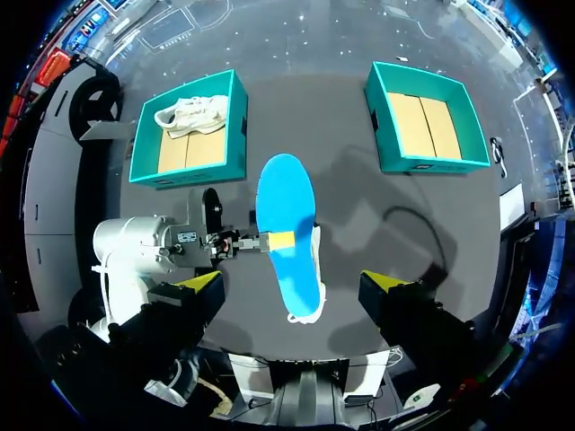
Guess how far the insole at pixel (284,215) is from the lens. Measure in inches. 10.9 inches.
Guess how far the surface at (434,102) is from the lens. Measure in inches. 18.9 inches.
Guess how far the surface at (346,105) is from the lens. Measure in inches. 20.6 inches.
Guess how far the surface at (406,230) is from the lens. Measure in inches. 19.2 inches.
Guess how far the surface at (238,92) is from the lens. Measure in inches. 18.3 inches.
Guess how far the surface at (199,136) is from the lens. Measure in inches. 22.2 inches.
